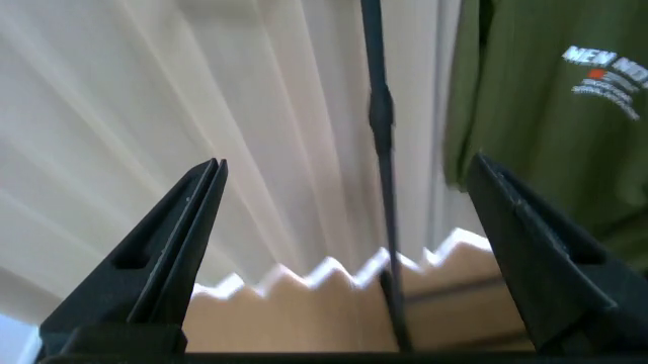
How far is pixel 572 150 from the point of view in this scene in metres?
0.496

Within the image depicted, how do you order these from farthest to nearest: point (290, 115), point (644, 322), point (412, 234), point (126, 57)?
point (412, 234), point (290, 115), point (126, 57), point (644, 322)

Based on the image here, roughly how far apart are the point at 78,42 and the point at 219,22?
212 mm

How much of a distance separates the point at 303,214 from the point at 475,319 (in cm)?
58.2

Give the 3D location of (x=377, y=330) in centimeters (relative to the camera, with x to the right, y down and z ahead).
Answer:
(17.3, 45.2, 99.1)

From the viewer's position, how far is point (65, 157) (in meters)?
0.653

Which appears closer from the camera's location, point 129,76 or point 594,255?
point 594,255

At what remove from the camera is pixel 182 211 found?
122 millimetres

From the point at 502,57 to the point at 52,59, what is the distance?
2.245ft

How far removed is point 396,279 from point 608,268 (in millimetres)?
655

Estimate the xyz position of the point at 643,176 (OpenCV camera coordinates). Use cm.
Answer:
(43.4, -0.4, 44.0)

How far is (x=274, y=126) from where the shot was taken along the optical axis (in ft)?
2.206

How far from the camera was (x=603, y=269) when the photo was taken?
98mm

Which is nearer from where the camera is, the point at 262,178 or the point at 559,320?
the point at 559,320

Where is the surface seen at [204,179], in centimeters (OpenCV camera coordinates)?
(-4.8, 0.0, 13.8)

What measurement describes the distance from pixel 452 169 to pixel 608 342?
0.668 metres

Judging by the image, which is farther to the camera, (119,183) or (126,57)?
(119,183)

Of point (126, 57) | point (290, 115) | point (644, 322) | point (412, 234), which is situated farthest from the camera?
point (412, 234)

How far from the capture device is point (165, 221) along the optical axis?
0.393ft

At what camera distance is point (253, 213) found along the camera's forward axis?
0.898 meters

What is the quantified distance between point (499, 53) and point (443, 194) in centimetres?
41.1

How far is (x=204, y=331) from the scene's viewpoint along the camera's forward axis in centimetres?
110.3

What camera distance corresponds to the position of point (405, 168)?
0.781 metres
